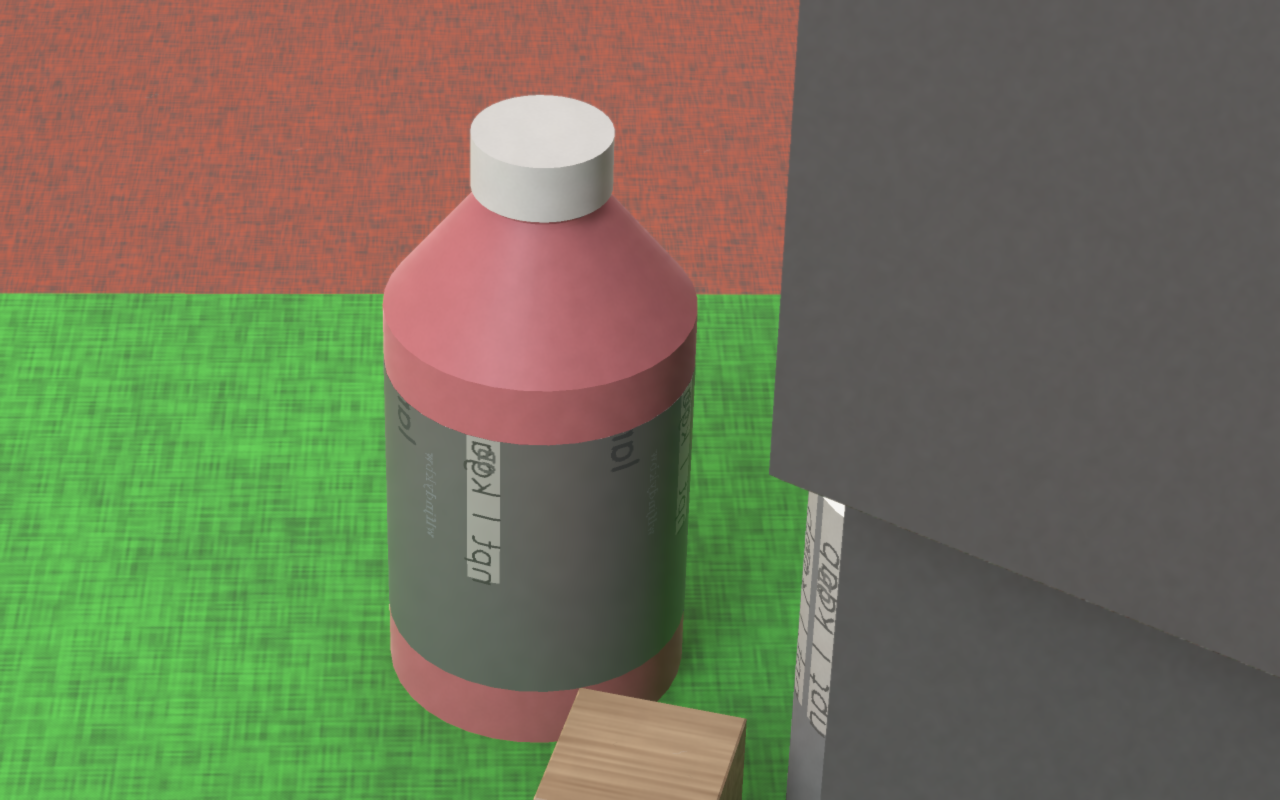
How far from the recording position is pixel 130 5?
2657mm

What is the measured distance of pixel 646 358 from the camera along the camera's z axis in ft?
2.13

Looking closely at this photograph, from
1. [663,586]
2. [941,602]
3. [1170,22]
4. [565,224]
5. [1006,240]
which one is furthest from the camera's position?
[663,586]

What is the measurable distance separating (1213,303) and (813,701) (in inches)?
11.05

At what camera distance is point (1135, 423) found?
374mm

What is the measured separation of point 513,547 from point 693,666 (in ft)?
0.24

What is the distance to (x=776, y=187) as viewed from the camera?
244.2 cm

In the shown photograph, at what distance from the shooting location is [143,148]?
2.46 m

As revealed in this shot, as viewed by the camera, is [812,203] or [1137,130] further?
[812,203]

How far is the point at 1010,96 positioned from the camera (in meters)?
0.36

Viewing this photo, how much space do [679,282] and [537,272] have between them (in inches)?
1.51

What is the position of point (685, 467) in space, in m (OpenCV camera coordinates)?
(0.010, 0.015, 0.683)

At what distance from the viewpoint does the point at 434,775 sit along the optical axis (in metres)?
0.69

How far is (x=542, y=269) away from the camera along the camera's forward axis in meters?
0.64

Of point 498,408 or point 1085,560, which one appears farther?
point 498,408

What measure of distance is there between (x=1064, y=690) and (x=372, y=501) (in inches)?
14.11

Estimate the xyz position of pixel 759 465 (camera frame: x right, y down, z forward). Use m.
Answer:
(0.030, 0.017, 0.786)
